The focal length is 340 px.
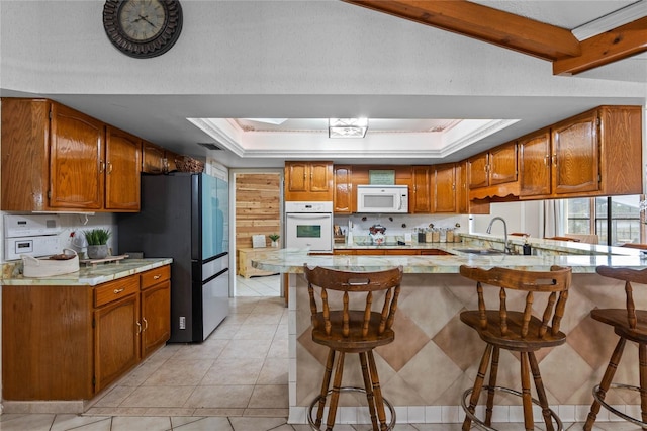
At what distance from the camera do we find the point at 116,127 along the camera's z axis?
2.82 m

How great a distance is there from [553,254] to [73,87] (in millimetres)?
3763

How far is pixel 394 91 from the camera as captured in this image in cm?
206

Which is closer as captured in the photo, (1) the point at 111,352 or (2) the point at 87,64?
(2) the point at 87,64

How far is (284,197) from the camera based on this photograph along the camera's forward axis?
15.9 feet

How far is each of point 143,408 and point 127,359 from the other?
0.50 m

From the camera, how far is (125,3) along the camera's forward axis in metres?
2.02

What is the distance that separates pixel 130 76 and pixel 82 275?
133 centimetres

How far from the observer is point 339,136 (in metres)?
3.72

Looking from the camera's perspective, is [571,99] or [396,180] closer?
[571,99]

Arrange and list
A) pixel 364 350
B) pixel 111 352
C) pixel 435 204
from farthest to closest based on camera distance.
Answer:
pixel 435 204, pixel 111 352, pixel 364 350

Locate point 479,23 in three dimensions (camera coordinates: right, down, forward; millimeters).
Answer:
(847, -1039, 1834)

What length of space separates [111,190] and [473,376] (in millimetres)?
3013

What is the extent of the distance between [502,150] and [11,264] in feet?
13.9

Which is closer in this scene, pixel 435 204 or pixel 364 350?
pixel 364 350

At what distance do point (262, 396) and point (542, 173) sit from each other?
287cm

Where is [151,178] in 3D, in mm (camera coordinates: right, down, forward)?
(-1669, -357, 3273)

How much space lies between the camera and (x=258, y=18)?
201 centimetres

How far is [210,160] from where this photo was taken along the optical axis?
442cm

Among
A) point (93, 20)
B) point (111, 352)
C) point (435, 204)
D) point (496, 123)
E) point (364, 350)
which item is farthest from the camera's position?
point (435, 204)

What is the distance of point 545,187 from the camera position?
2871 millimetres

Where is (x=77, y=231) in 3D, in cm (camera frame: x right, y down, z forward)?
(-206, 13, 283)

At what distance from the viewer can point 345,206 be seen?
485 centimetres
